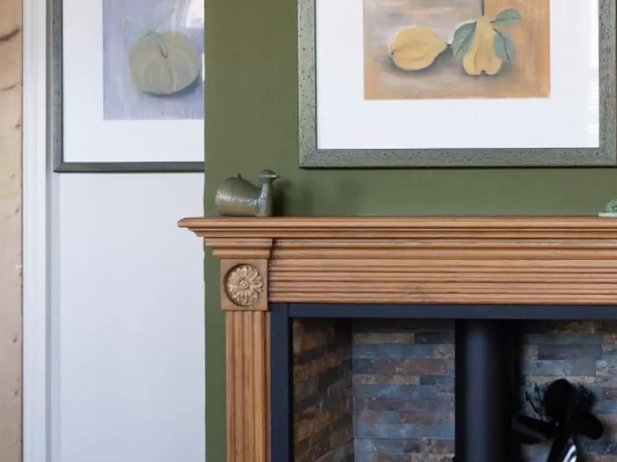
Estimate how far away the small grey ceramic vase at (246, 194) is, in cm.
315.2
